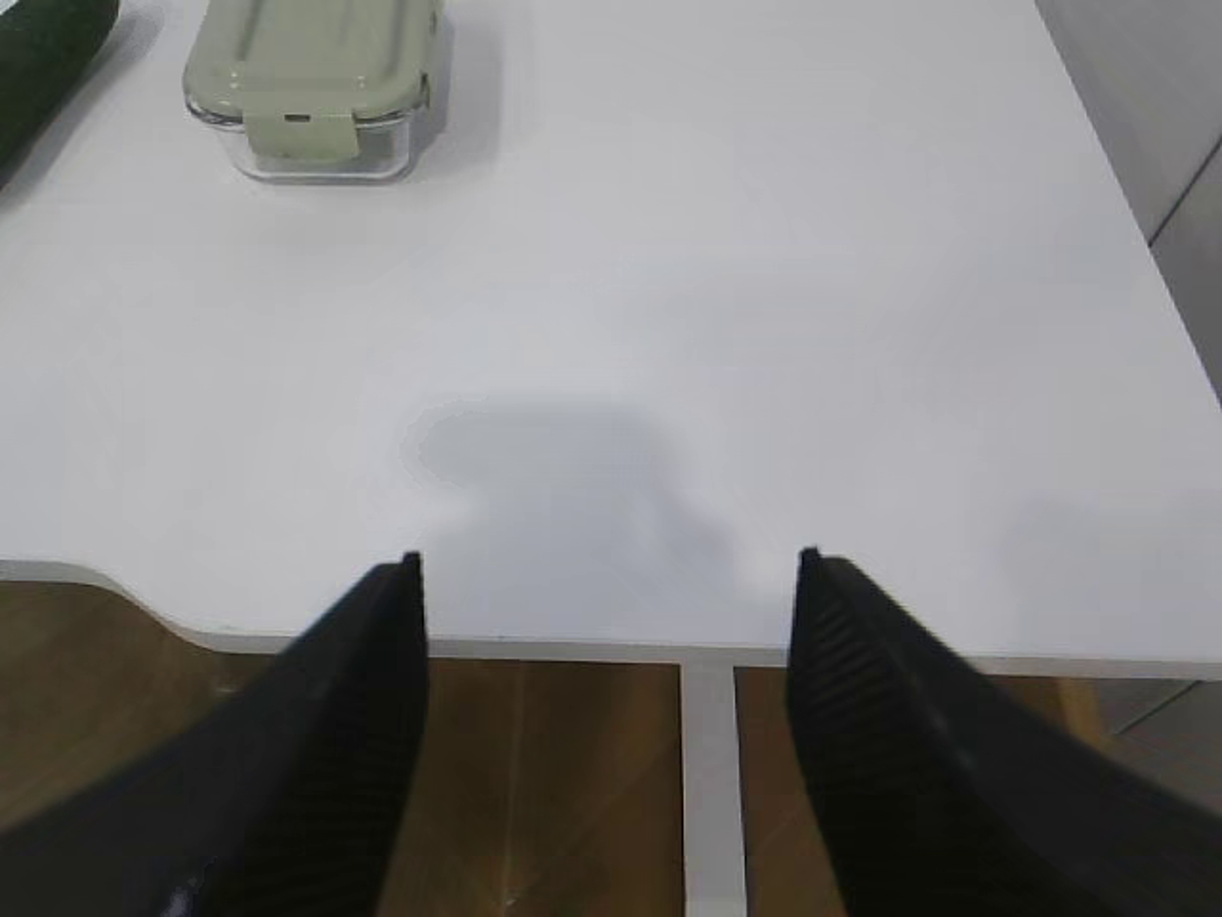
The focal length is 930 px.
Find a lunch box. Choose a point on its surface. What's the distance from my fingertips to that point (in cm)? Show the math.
Where the fingertips would meet: pixel (606, 619), depth ≈ 12.1 cm
Lunch box: pixel (314, 81), depth ≈ 40.3 cm
Ahead = object depth − fingertip depth = 40.3 − 12.1 = 28.2 cm
Right of the fingertips ≈ -12.7 cm
Down from the fingertips ≈ -17.1 cm
Straight-line distance = √(ahead² + right² + down²) = √(28.2² + (-12.7)² + (-17.1)²) = 35.3 cm
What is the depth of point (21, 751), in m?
0.956
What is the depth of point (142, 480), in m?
0.349
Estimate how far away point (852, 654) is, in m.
0.097
